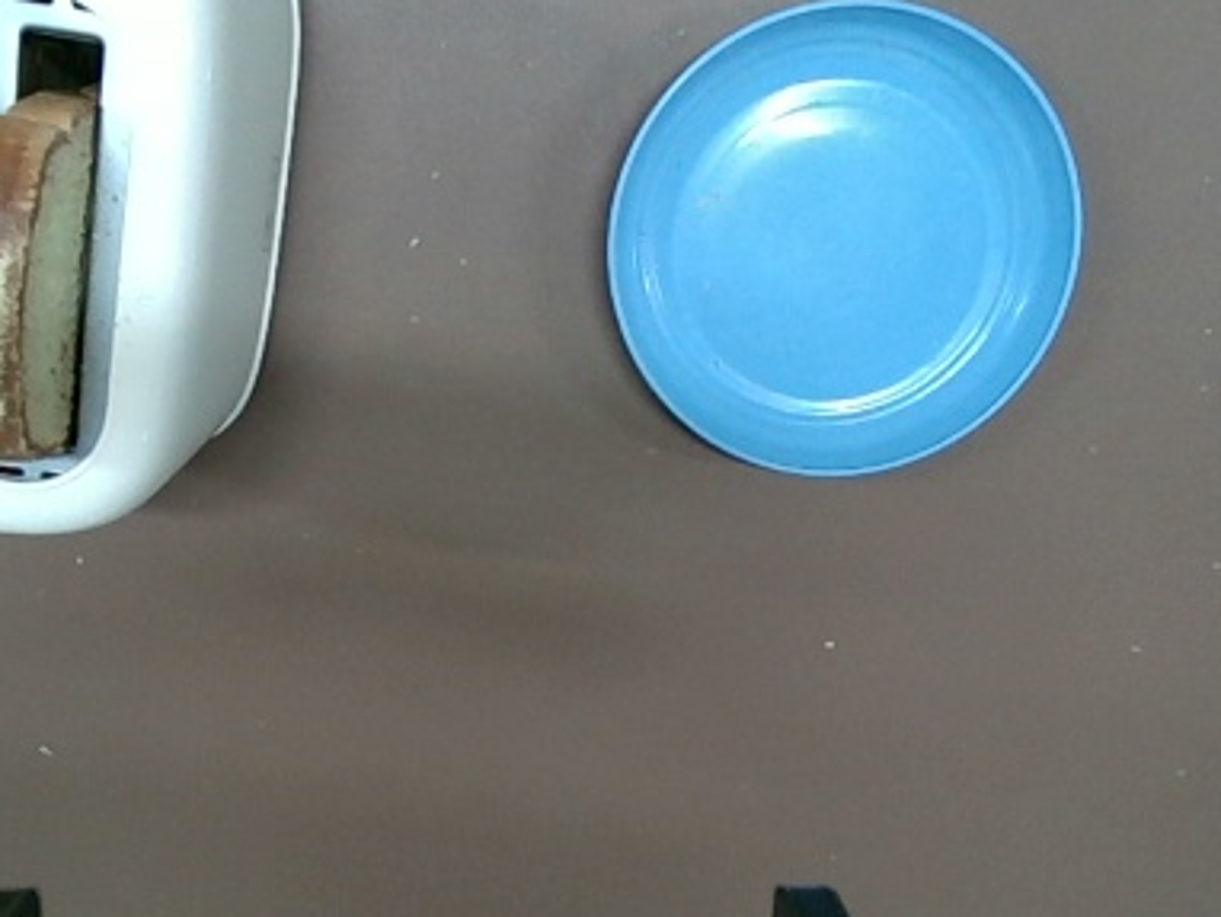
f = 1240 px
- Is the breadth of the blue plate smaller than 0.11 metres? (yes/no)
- No
